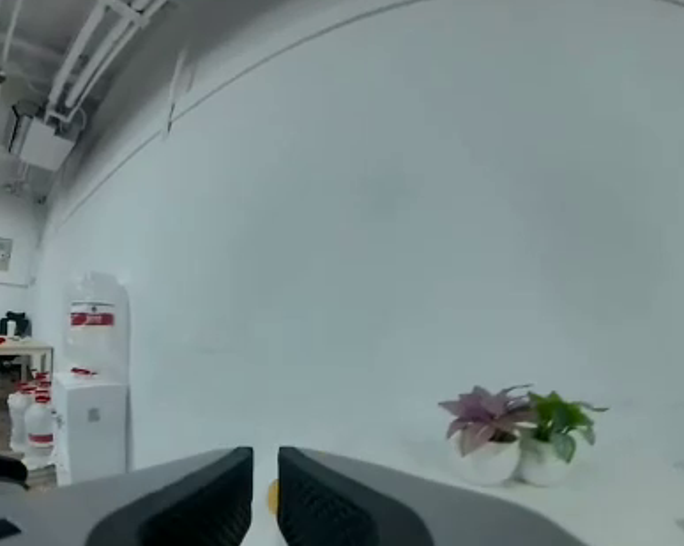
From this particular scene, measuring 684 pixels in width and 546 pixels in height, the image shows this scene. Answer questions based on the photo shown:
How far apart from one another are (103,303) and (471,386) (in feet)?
4.34

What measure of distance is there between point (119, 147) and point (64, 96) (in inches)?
33.57

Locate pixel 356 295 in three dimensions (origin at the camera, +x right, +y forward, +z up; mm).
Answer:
(32, 596, -49)

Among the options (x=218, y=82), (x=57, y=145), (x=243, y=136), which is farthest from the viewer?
(x=57, y=145)

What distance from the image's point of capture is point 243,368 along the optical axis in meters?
0.65

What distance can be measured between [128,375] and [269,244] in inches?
35.79

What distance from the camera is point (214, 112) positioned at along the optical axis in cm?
99.1

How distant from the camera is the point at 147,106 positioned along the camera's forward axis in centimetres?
137.1

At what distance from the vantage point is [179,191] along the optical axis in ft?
3.15

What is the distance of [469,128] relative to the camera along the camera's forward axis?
0.59 m

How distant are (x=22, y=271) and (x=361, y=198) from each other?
204.77 inches

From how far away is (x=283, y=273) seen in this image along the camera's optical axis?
2.222 feet

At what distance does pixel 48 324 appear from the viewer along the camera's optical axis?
5.261 ft

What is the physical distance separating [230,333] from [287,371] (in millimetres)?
219

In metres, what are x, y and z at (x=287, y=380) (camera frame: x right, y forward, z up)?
(-0.123, 0.600, -0.259)

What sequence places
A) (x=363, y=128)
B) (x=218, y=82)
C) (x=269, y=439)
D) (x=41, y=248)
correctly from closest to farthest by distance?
(x=269, y=439) < (x=363, y=128) < (x=218, y=82) < (x=41, y=248)

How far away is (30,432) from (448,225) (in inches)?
98.27

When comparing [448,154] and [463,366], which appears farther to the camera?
[448,154]

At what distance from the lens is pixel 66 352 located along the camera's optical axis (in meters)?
0.70

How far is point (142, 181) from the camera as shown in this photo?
114.2 cm

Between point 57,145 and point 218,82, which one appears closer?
point 218,82

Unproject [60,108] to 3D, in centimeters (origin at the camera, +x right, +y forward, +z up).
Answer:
(-222.5, 133.2, 159.5)

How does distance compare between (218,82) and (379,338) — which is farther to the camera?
(218,82)
